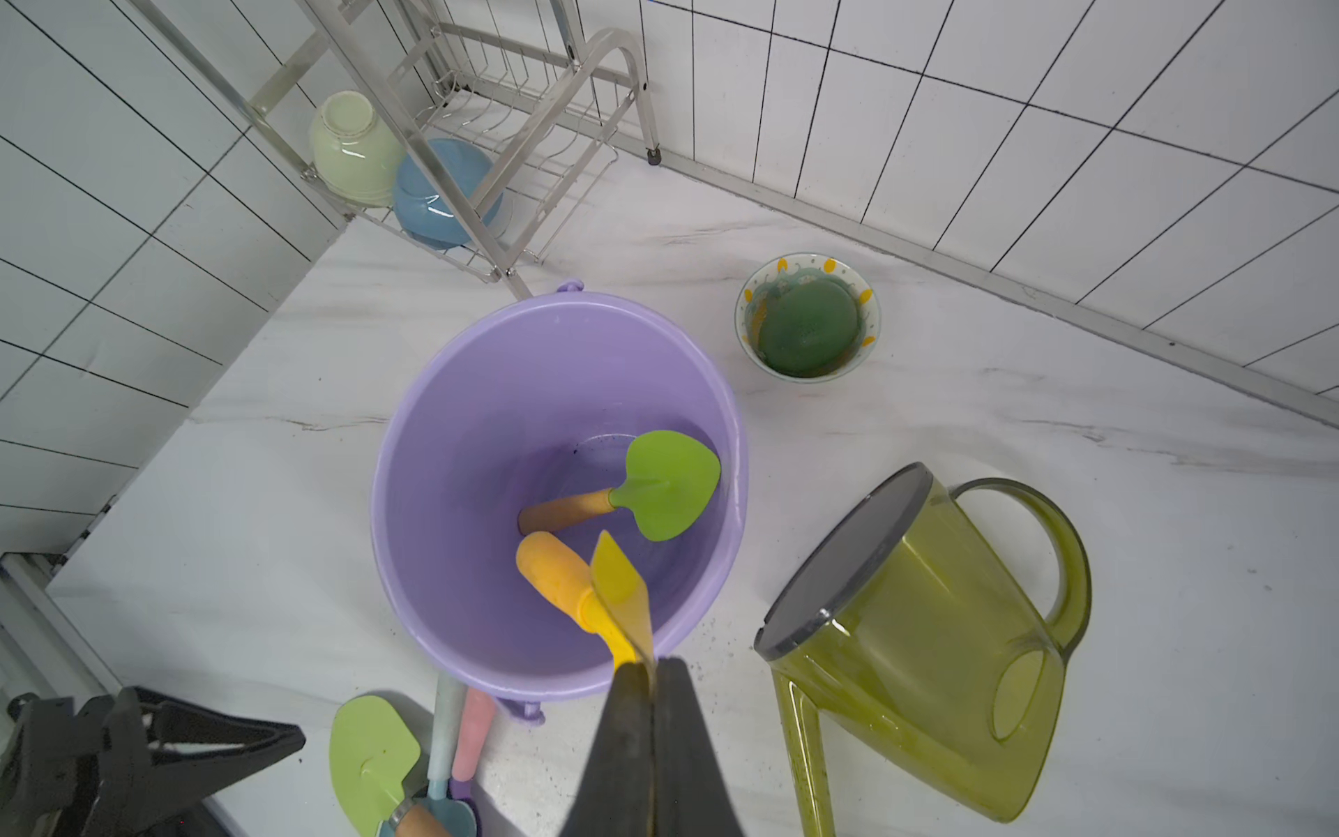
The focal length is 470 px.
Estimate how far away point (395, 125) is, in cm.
28.6
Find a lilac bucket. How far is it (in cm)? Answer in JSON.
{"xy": [518, 420], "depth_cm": 36.2}
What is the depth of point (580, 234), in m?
0.53
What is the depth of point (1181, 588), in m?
0.36
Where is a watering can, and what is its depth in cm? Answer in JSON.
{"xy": [904, 640], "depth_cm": 27.8}
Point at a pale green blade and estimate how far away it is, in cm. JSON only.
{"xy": [667, 492], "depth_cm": 32.1}
